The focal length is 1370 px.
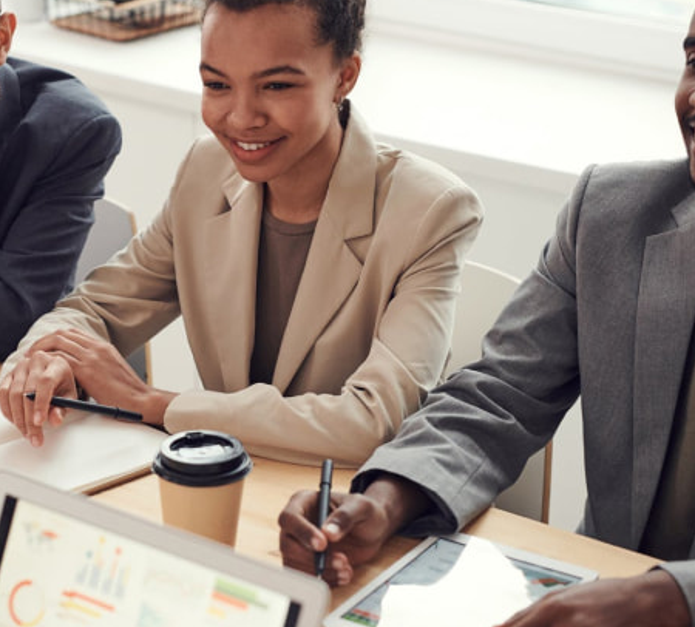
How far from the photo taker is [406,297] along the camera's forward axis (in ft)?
6.02

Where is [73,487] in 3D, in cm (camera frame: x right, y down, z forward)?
(-32, 20, 157)

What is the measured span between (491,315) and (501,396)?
314mm

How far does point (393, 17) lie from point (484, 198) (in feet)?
2.78

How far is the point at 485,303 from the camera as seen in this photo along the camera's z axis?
2031mm

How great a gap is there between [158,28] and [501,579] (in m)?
2.38

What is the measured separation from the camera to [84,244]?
231 centimetres

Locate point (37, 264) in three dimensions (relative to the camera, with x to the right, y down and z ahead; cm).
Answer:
(-48, -8, 214)

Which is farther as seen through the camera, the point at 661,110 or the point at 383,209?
the point at 661,110

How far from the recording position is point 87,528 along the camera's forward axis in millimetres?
1018

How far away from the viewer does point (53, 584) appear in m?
1.03

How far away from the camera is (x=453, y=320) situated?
192 cm

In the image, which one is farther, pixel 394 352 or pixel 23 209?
pixel 23 209

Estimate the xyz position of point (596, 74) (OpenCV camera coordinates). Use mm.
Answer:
(572, -547, 3167)

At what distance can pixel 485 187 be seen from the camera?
107 inches

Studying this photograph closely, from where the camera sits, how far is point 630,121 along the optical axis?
9.30 feet

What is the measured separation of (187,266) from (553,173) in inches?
33.4

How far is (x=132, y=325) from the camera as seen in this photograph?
2.05 m

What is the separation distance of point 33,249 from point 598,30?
1.53 m

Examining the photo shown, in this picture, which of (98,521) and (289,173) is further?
(289,173)

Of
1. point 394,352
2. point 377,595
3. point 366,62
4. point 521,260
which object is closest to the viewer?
point 377,595

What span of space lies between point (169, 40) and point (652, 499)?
84.4 inches

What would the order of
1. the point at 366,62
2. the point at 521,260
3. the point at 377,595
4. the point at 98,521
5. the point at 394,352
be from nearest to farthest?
the point at 98,521 → the point at 377,595 → the point at 394,352 → the point at 521,260 → the point at 366,62
